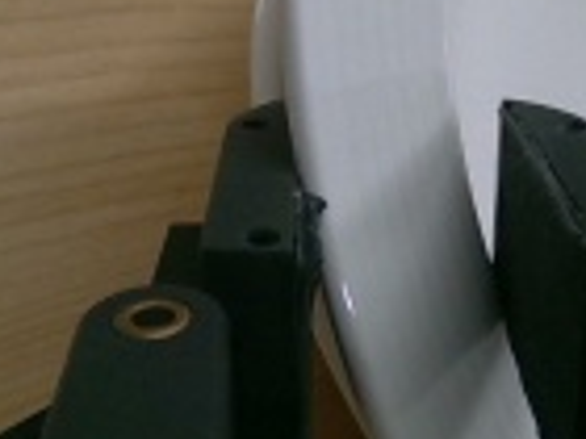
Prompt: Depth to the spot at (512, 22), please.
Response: 15.9 centimeters.

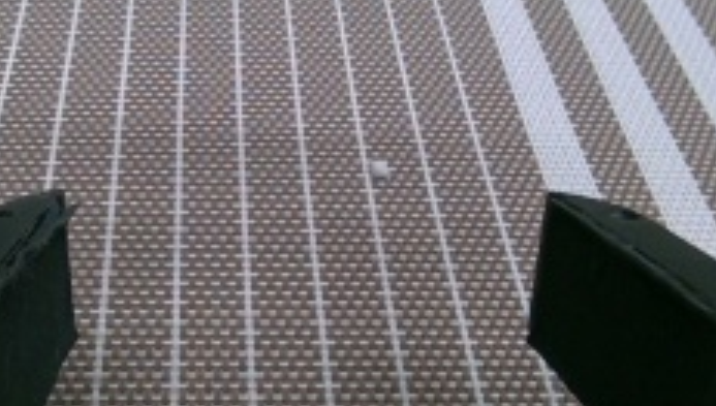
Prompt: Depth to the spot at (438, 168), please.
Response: 14.4 centimeters.

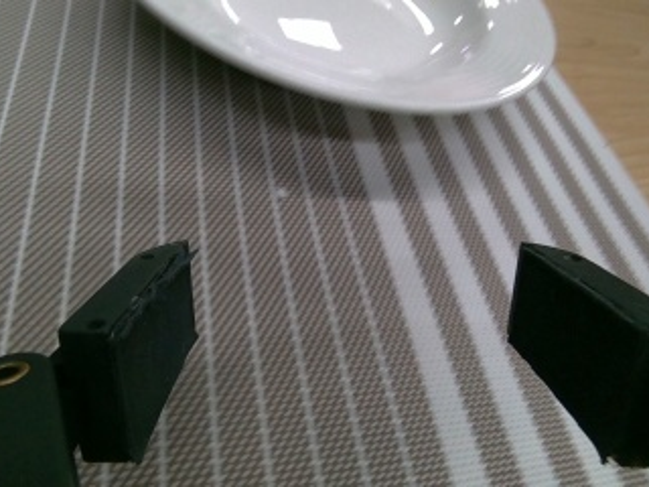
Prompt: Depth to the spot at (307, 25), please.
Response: 21.3 centimeters.

